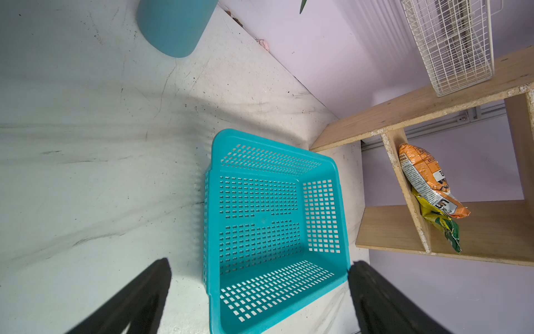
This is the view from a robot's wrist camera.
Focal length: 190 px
Prompt: Tell me which way, left or right, the TCP should go for the teal basket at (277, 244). Reply in plain English.
Response: Horizontally, the teal basket is offset from the gripper to the right.

Prompt: How far does the camera sit from the teal basket? Reply in plain English.
Response: The teal basket sits 43.3 cm from the camera.

